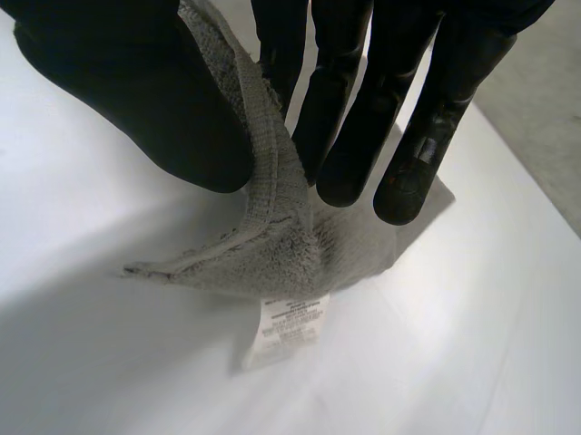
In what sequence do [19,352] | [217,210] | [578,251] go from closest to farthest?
[19,352] < [217,210] < [578,251]

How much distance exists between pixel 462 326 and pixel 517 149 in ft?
1.59

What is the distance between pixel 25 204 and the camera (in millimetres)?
183

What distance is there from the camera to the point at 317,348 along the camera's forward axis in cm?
23.8

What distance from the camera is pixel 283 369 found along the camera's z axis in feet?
0.72

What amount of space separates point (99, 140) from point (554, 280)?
57.9 cm

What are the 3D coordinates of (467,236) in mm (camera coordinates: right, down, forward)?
(211, 26, 415)

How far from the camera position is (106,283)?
18.7 cm

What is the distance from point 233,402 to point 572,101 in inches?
27.71

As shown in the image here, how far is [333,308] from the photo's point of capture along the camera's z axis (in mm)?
260

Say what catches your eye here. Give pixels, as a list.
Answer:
- white care label [290,329]

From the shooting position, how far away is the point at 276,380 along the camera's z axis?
214 millimetres

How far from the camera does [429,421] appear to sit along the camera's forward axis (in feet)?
0.86

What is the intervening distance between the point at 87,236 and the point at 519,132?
0.73 m

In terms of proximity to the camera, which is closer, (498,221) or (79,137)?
(79,137)

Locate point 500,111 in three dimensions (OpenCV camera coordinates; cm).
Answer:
(39.7, -19.3, 66.0)

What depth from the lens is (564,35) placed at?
0.57 meters

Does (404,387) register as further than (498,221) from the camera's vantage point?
No
